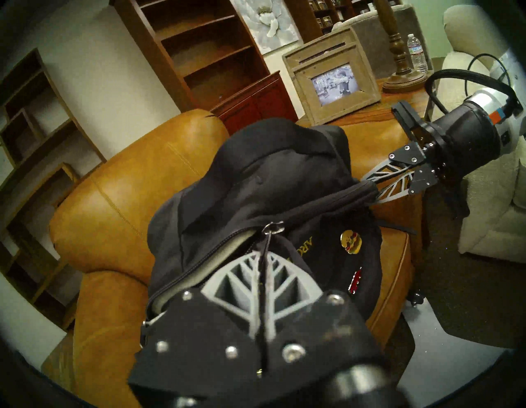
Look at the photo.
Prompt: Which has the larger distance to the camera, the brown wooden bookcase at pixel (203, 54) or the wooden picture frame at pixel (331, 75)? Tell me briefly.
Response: The brown wooden bookcase is more distant.

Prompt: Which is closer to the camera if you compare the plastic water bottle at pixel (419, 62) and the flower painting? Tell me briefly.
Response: It's the plastic water bottle.

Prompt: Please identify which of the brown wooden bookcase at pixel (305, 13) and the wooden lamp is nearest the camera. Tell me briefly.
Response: It looks like the wooden lamp is nearer.

